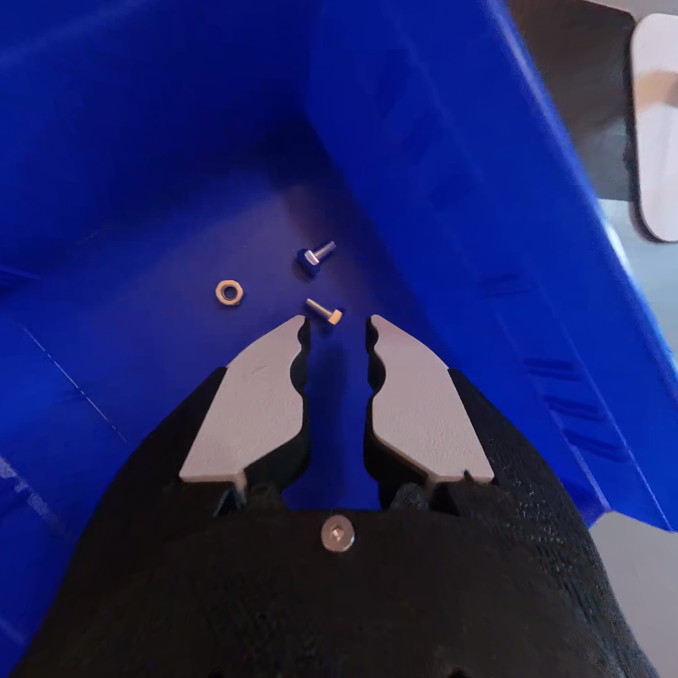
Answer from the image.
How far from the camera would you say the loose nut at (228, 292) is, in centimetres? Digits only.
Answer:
15.9
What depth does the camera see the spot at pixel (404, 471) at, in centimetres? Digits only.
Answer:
6.7
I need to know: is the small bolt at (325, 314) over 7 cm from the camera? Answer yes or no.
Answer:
Yes
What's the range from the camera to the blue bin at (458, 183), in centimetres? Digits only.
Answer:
11.3
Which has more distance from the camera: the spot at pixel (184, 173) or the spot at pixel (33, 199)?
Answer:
spot at pixel (184, 173)
